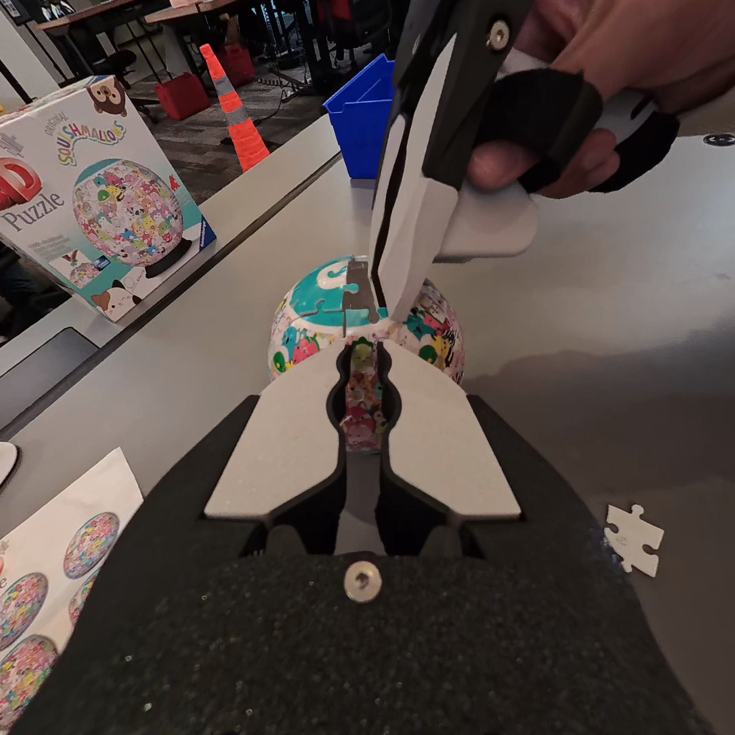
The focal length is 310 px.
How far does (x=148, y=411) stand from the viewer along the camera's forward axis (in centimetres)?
31.0

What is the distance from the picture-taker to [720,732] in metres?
0.141

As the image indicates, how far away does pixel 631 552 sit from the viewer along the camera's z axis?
181 mm

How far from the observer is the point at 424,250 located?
116 mm

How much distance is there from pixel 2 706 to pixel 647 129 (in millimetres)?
477

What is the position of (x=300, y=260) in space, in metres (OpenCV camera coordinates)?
(-0.089, -0.142, 0.408)

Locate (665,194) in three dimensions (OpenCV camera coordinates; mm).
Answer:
(338, -196, 350)

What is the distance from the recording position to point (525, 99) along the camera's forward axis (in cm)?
10.0

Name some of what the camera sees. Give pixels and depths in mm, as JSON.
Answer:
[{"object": "grey table", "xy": [577, 318], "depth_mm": 280}, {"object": "puzzle box", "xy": [103, 198], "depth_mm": 351}, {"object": "puzzle ball", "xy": [365, 342], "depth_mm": 146}]

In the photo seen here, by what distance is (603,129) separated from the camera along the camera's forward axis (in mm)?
131

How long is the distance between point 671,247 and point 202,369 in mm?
494

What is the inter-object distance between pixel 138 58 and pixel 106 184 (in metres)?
6.669

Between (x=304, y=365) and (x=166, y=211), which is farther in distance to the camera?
(x=166, y=211)

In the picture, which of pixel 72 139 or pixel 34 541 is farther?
pixel 72 139

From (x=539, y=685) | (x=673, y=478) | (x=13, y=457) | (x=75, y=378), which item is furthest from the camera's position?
(x=75, y=378)

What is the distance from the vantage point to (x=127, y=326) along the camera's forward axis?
0.395 meters

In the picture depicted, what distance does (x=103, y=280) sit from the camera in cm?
37.6

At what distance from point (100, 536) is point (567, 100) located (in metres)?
0.381
